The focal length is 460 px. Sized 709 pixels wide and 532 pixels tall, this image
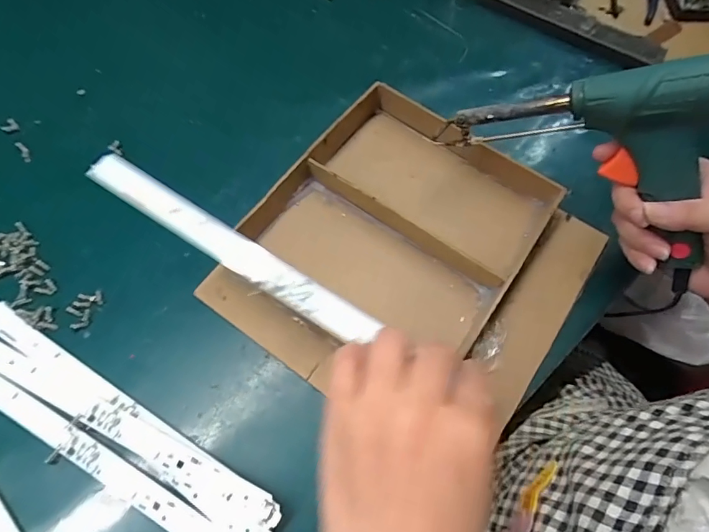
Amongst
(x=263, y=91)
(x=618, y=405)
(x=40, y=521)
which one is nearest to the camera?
(x=40, y=521)

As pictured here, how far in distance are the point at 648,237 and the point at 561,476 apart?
0.180 meters

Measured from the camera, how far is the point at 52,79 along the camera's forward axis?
472 millimetres

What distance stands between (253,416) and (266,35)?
0.403 meters

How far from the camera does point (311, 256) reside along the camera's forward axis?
39.5cm

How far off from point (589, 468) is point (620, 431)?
0.032m

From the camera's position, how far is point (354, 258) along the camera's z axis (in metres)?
0.396

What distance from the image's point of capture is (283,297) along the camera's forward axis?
0.281 meters

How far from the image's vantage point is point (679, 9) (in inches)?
19.82

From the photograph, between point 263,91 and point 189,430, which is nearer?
point 189,430

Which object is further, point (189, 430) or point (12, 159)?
point (12, 159)

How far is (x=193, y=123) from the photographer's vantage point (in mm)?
458

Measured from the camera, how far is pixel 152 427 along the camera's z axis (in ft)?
1.078

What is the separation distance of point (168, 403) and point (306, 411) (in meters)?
0.103

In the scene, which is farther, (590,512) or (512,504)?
(512,504)

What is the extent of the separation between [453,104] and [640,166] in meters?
0.208

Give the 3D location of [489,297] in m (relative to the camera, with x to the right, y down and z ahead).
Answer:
(0.112, 0.026, 0.376)

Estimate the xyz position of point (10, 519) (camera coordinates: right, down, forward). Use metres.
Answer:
(-0.229, 0.169, 0.315)

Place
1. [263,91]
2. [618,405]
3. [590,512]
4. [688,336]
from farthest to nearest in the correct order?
[688,336] > [263,91] > [618,405] > [590,512]

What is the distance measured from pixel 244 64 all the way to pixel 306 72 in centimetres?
6.6

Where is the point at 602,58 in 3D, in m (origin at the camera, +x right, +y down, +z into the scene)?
(0.271, -0.227, 0.485)

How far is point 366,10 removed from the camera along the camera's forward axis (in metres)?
0.529

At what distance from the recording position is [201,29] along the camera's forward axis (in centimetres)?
49.4
